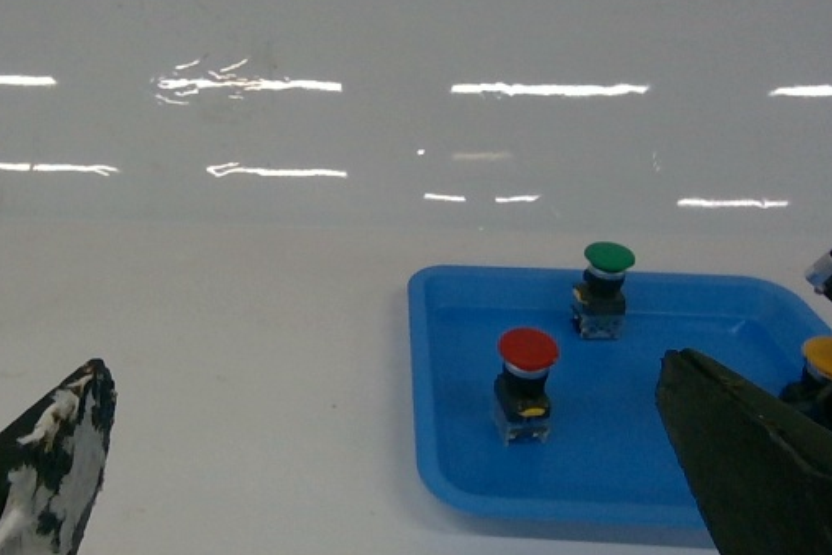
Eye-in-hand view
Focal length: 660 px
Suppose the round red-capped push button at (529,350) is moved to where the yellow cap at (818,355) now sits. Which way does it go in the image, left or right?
Right.

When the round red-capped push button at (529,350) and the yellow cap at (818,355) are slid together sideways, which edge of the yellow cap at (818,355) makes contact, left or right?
Left.

